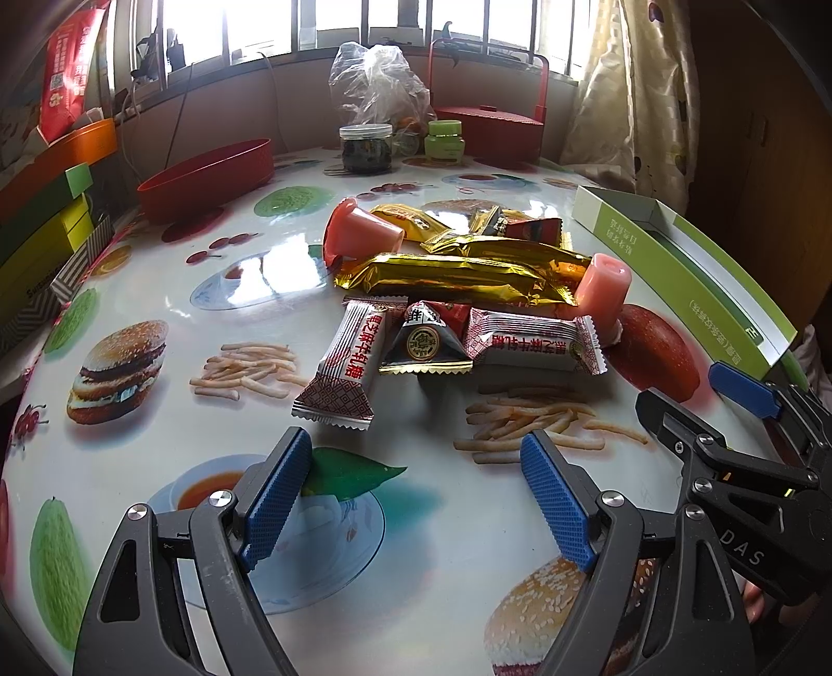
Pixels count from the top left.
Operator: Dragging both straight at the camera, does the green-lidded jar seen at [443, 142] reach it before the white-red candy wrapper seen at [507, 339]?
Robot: No
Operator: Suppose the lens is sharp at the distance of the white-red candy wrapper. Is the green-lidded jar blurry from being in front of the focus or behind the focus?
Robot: Behind the focus
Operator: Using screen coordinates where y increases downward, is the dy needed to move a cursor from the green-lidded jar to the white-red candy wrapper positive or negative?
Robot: Positive
